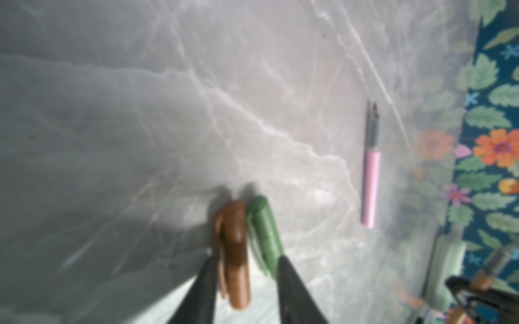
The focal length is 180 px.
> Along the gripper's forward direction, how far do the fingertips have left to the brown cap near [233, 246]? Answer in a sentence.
Measured along the approach axis, the fingertips are short of the brown cap near [233, 246] by 5 millimeters.
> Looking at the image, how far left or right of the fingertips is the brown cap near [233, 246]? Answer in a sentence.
I need to move sideways to line up with the brown cap near [233, 246], and the move is 7 millimeters to the left.
